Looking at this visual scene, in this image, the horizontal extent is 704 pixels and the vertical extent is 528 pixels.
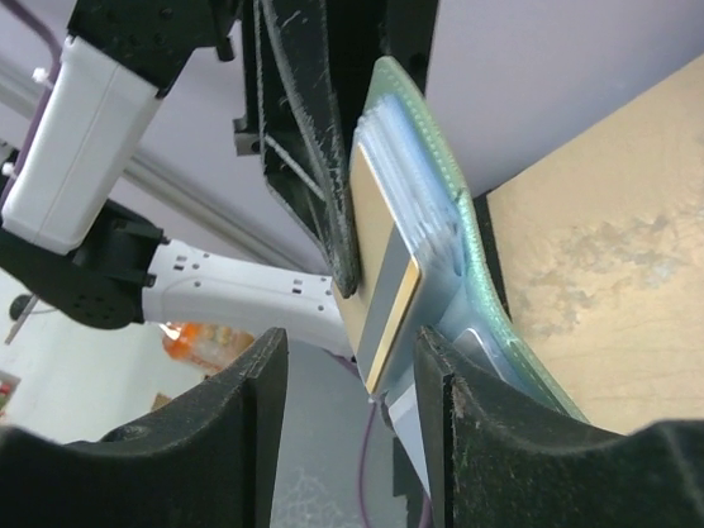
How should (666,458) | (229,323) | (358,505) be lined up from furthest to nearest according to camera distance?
(358,505), (229,323), (666,458)

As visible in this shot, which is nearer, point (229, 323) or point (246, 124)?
point (246, 124)

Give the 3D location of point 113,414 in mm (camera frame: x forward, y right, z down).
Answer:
(2573, -1255, 792)

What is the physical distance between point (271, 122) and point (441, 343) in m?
0.127

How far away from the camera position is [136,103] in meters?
0.291

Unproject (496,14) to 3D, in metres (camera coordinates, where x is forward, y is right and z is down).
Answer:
(0.548, 0.158, -0.273)

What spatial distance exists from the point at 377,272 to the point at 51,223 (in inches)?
12.00

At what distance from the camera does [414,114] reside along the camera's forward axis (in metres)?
0.148

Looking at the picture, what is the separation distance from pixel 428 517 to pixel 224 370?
437 mm

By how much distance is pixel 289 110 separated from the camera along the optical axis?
202 mm

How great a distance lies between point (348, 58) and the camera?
0.600 feet

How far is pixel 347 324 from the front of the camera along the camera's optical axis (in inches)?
8.04

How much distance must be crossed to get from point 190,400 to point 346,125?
0.130 metres

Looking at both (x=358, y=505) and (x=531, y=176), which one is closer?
(x=358, y=505)

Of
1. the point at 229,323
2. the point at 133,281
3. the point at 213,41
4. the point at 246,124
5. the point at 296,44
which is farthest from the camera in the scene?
the point at 229,323

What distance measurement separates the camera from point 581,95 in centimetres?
60.1

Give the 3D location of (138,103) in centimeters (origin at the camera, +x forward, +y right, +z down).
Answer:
(29.1, -12.4, -9.4)

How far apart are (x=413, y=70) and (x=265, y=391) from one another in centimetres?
12.9

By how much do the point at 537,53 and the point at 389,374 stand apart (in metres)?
0.526

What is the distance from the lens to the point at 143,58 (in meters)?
0.268

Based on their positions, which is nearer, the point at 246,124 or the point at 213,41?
the point at 246,124

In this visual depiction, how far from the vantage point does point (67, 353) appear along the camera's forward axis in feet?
8.332

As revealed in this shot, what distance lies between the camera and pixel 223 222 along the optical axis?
768 mm
